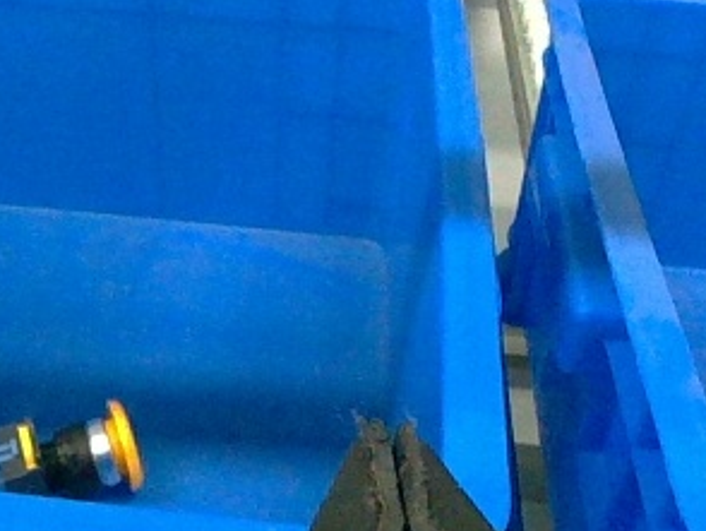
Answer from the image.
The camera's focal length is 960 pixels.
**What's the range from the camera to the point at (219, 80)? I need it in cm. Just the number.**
48.0

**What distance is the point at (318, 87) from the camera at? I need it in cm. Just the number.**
48.0

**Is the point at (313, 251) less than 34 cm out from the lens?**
No.

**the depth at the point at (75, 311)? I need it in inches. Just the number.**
19.3

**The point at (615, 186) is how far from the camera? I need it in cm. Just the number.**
32.9

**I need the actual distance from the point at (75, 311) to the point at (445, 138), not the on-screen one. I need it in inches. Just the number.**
9.4

